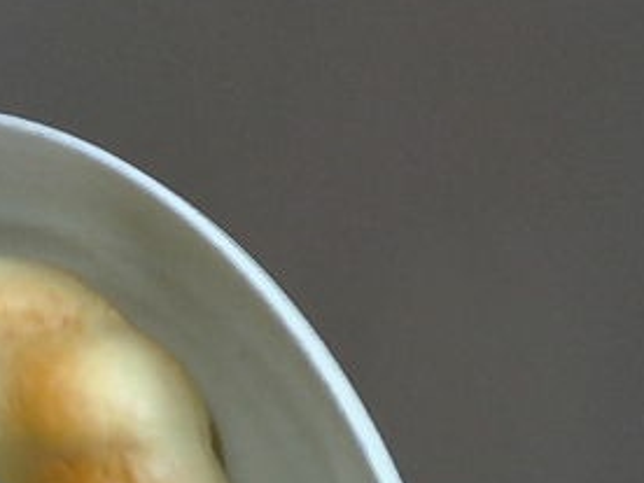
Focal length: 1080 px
[request] Estimate the distance from the camera to pixel x=570, y=131. (Unit: inches)
[reply] 13.0 inches
[request] Estimate the distance from the camera to pixel x=197, y=12. (Unit: inches)
[reply] 15.1 inches
[request] Estimate the distance from the camera to pixel x=171, y=17. (Unit: inches)
[reply] 15.2 inches
[request] Estimate the distance from the camera to pixel x=481, y=318. (Unit: inches)
[reply] 13.5 inches
[request] Estimate the distance from the camera to pixel x=526, y=423. (Unit: inches)
[reply] 13.3 inches
[request] Estimate the distance from the camera to pixel x=551, y=428. (Unit: inches)
[reply] 13.2 inches
[request] For this image, determine the depth of pixel x=619, y=117. (Unit: inches)
[reply] 12.7 inches
